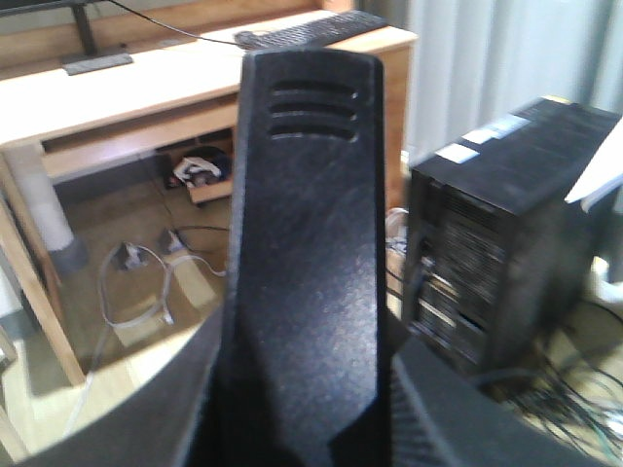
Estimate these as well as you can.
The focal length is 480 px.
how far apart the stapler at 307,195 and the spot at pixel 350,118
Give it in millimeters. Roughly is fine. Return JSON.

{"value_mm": 23}

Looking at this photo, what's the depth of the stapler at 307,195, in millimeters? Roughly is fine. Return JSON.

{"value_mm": 106}

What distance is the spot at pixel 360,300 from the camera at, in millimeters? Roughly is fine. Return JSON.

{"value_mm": 97}

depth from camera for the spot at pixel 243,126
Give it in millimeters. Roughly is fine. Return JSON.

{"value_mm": 113}

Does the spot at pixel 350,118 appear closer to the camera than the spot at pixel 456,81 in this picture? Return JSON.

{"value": true}

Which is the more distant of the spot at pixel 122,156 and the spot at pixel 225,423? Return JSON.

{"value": "spot at pixel 122,156"}

